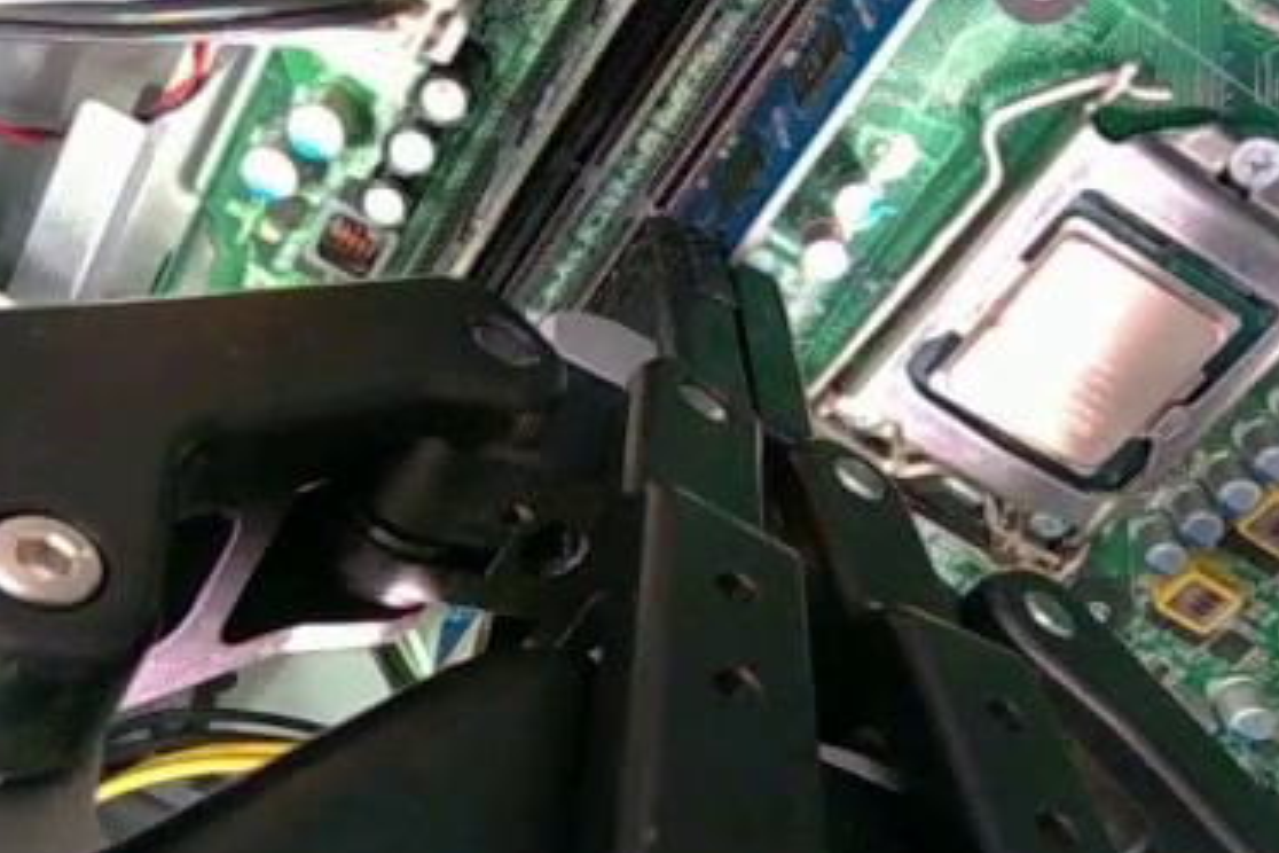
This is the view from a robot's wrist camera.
To centre the green motherboard at (1163, 135), which direction would be productive to pan, right or left?
Options: left | right
right
Would a gripper starting at the right edge of the image have more or less risk of hitting the processor socket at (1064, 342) than one at the left edge?
Options: more | less
more
